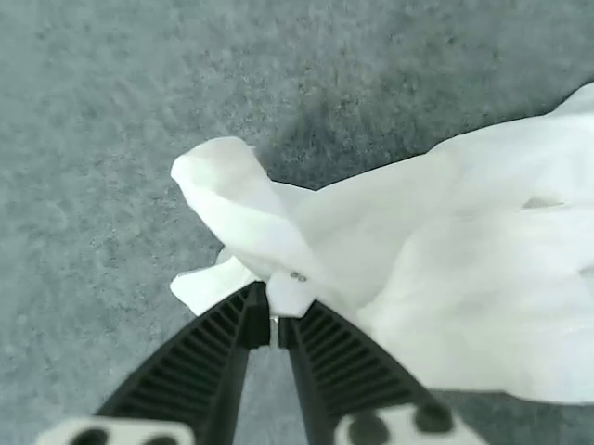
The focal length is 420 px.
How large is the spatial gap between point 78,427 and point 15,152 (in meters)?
0.30

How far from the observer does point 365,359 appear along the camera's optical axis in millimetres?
96

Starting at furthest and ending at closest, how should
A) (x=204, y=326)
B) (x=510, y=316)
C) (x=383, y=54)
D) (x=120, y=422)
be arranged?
(x=383, y=54) > (x=510, y=316) > (x=204, y=326) > (x=120, y=422)

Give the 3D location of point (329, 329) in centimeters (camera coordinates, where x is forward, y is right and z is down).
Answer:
(10.9, 0.9, 2.7)

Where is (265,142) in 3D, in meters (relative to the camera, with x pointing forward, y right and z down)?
(0.282, -0.020, -0.055)

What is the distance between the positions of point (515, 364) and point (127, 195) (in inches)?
10.11

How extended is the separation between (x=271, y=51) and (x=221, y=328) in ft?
0.76

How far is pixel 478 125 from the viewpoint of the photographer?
26.6cm

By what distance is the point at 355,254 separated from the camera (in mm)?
233

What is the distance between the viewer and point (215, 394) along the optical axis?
87 millimetres

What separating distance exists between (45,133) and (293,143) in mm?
179

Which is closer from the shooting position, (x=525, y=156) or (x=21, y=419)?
(x=525, y=156)

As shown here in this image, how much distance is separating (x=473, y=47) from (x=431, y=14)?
3.6 centimetres

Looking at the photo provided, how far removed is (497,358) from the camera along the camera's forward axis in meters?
0.22

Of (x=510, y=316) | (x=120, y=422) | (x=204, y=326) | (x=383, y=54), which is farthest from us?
(x=383, y=54)

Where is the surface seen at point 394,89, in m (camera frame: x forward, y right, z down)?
(0.275, 0.065, -0.088)

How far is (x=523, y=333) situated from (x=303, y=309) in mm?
152

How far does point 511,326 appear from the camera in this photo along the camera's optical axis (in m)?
0.22

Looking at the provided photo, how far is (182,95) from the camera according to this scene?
29.1cm

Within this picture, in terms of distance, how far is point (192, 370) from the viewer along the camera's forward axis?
0.304 feet

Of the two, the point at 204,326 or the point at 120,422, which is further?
the point at 204,326

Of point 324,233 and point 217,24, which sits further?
point 217,24

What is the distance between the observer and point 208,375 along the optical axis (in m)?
0.09
